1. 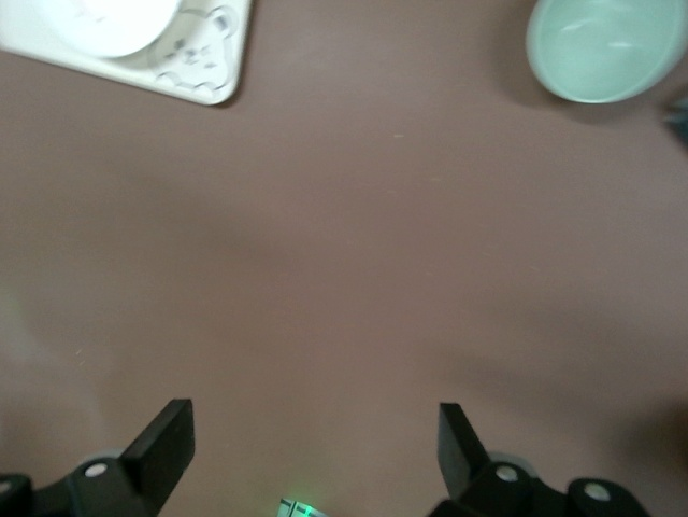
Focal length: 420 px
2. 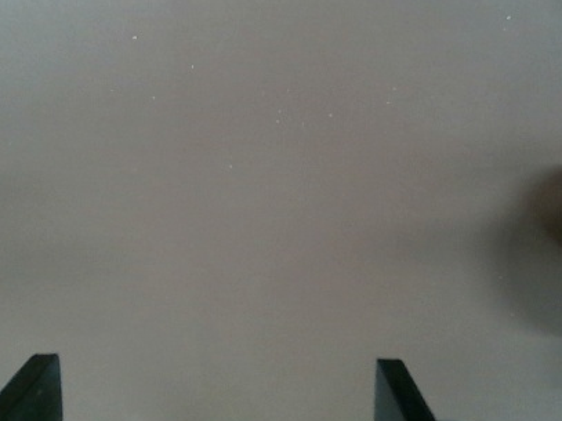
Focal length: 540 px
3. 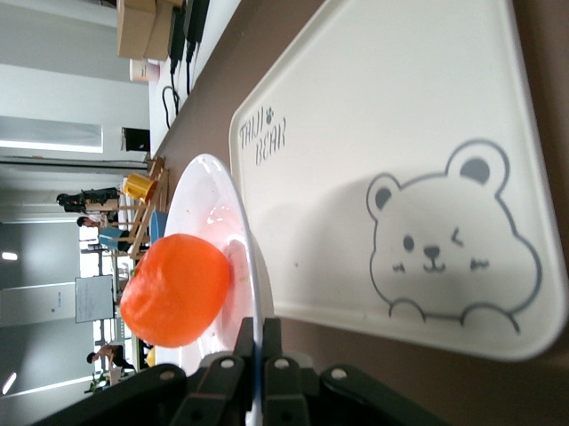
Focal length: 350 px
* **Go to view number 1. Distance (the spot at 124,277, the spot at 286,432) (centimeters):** 33.1
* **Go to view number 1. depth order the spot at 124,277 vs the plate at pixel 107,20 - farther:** spot at 124,277
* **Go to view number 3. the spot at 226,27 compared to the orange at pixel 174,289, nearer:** orange at pixel 174,289
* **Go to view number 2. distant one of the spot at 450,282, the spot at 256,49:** spot at 450,282
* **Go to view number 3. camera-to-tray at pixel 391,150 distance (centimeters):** 23.8
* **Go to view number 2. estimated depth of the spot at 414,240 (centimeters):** 59.5
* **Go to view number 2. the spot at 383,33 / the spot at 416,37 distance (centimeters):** 3.3
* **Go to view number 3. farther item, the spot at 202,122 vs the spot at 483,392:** spot at 202,122
